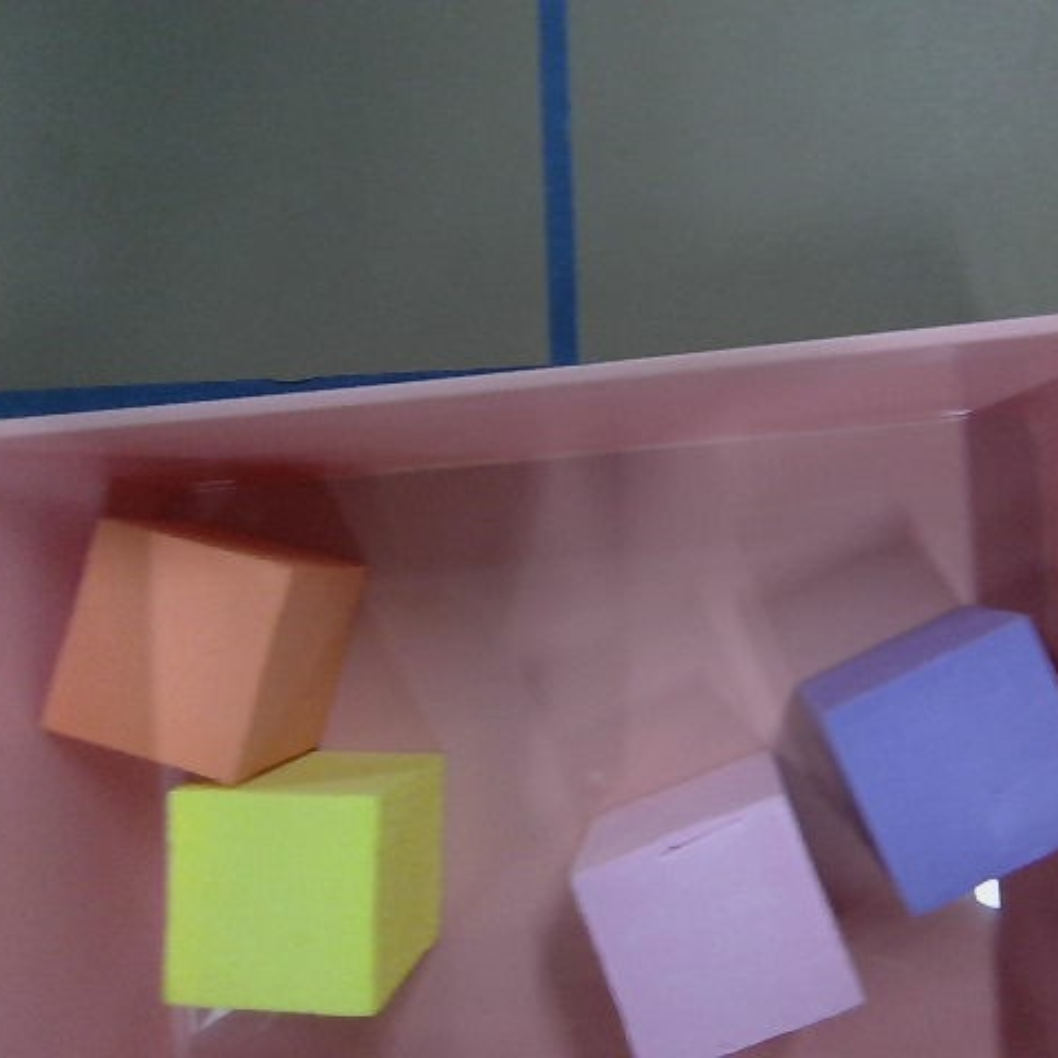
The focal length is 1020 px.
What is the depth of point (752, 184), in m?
0.34
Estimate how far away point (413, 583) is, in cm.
34.8
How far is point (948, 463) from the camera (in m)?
0.33
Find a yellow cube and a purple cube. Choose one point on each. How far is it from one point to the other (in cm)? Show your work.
Yellow cube: at (305, 865), depth ≈ 27.8 cm
Purple cube: at (953, 732), depth ≈ 27.0 cm
Gap across the image ≈ 17.9 cm
Depth gap = 27.8 - 27.0 = 0.8 cm
Straight-line distance = √(gap across the image² + depth gap²) = √(17.9² + 0.8²) = 17.9 cm
